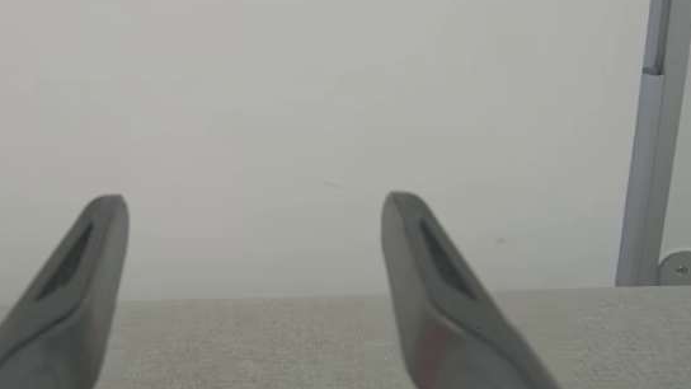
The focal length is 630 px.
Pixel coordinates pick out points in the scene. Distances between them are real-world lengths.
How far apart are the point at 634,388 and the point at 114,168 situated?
0.435 meters

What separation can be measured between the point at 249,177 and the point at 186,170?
6.0 cm

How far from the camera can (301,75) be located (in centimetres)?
54.1

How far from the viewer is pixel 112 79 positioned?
528 mm

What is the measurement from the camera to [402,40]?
53.6 centimetres

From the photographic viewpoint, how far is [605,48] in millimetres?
551

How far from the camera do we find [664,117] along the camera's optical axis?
2.134 ft

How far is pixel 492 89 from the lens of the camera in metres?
0.559

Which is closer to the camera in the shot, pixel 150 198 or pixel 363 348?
pixel 363 348

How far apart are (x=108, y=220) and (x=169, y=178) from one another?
493mm

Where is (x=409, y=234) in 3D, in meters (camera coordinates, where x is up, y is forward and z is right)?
(-0.006, 0.098, 0.009)

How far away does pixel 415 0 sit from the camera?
0.524m

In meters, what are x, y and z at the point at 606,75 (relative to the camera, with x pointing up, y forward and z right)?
(0.102, 0.561, 0.218)

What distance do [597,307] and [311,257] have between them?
0.854 ft

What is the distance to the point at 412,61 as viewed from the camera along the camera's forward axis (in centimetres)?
54.4

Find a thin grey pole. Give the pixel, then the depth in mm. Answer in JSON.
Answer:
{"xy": [668, 31], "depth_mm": 615}

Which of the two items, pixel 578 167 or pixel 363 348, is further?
pixel 578 167

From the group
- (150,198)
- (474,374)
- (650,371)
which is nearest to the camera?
(474,374)
